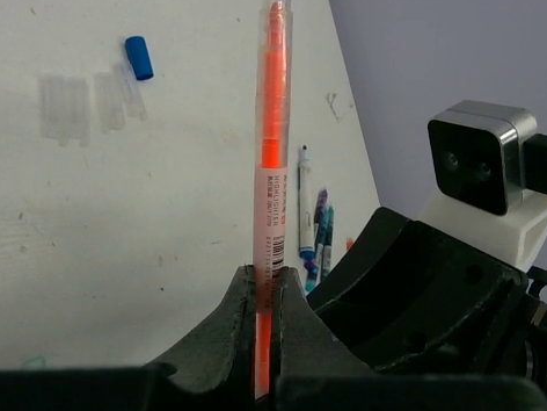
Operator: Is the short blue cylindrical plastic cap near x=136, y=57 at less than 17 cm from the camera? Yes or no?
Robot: no
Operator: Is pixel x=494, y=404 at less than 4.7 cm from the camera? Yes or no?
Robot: yes
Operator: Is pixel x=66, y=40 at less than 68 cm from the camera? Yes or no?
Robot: yes
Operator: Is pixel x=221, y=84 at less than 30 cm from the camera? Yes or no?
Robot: no
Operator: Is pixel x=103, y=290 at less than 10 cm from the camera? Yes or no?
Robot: no
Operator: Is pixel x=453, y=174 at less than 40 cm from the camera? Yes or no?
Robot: yes
